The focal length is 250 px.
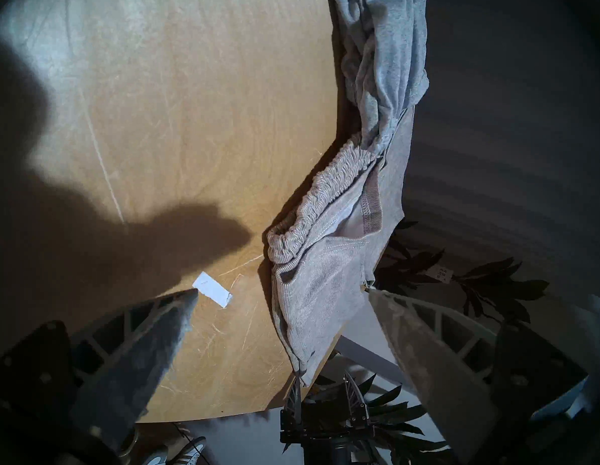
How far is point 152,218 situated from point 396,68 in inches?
7.71

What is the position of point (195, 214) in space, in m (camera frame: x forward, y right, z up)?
(0.122, -0.054, 0.009)

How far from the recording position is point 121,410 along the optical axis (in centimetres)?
5.4

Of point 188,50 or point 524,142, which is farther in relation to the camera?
point 524,142

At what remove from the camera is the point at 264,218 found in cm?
17.6

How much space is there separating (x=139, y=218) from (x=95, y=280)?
0.03 meters

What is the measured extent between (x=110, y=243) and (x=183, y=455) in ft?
3.67

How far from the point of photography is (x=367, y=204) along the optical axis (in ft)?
0.85

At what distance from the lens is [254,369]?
0.27m

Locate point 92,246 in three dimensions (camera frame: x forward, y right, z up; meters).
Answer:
(0.083, -0.080, -0.006)

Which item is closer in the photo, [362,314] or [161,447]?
[161,447]

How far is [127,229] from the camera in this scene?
9.3cm

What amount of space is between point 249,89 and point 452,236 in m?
1.55

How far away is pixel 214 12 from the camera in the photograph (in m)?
0.09

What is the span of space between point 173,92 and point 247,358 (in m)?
0.24

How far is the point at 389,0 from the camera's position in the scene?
13.7 cm

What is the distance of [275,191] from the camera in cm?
17.5

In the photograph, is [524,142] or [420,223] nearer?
[524,142]

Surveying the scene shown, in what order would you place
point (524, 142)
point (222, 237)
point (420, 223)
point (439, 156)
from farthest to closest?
point (420, 223), point (439, 156), point (524, 142), point (222, 237)

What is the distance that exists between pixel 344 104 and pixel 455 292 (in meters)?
1.38

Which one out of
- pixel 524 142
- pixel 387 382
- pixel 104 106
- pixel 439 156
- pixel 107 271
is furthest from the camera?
pixel 387 382

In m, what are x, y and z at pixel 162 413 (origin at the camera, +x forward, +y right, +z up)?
(0.153, -0.099, -0.133)

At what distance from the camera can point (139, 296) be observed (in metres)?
0.11
